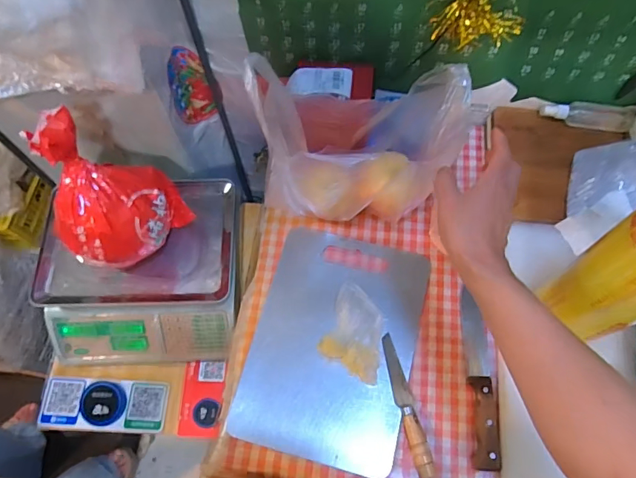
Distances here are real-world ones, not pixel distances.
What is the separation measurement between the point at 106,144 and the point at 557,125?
0.807 meters

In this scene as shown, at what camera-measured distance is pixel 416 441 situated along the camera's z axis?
0.591m

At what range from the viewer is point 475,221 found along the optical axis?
0.434 metres

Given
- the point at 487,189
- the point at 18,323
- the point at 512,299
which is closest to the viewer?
the point at 512,299

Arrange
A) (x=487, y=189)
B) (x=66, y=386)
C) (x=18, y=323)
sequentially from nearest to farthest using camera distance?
(x=487, y=189)
(x=66, y=386)
(x=18, y=323)

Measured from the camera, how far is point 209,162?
1.028 m

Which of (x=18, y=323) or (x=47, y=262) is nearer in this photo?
(x=47, y=262)

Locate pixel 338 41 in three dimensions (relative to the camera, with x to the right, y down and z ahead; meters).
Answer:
(0.033, -0.308, 0.739)

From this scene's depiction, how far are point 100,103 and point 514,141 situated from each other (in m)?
0.699

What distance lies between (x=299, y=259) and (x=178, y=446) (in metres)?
1.018

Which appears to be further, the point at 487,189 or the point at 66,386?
the point at 66,386

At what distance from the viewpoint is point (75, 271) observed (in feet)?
2.634

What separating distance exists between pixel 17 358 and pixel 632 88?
1.570 meters

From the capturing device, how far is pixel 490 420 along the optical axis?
23.31 inches

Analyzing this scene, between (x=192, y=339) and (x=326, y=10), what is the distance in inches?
22.74

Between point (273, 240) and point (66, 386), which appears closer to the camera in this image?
point (273, 240)

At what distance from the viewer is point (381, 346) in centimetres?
65.4

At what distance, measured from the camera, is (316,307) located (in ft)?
2.299

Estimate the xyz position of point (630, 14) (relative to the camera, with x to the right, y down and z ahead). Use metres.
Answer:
(0.445, -0.316, 0.661)

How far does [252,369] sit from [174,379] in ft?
0.812

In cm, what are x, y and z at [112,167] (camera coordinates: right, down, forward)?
(-30.4, -10.3, 68.6)

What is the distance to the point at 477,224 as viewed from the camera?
0.432 meters

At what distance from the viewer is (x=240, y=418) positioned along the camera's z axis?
0.629 meters
